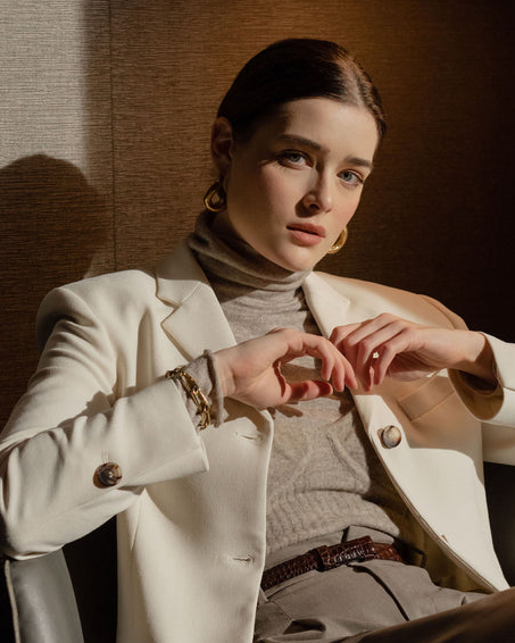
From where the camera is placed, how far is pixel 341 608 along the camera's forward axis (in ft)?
4.70

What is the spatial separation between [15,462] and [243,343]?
314 mm

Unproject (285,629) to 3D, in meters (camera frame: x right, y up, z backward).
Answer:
(0.03, -0.38, -1.43)

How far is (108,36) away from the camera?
194 cm

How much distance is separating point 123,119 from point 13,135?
19 cm

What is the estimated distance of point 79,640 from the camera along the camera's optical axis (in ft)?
4.30

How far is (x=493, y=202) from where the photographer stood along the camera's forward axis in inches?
91.5

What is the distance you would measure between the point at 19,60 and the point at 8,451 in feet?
2.54

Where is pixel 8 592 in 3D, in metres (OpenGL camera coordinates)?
(-0.26, -0.29, -1.25)

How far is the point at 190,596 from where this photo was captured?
1.46 metres

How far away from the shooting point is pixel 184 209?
6.66 feet

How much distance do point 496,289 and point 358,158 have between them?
825mm

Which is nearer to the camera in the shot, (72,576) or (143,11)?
(72,576)

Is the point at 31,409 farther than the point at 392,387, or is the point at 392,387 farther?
the point at 392,387

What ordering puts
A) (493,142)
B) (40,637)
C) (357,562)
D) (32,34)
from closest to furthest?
1. (40,637)
2. (357,562)
3. (32,34)
4. (493,142)

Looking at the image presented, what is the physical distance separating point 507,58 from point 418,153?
0.28 metres

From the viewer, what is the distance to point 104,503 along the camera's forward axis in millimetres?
1334

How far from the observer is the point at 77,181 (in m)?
1.94

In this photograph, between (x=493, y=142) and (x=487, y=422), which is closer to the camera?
(x=487, y=422)

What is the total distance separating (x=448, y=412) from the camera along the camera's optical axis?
172 cm

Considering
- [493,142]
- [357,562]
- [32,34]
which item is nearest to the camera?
[357,562]

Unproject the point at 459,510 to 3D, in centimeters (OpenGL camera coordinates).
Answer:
(28, -27, -164)

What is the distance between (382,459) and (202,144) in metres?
0.71
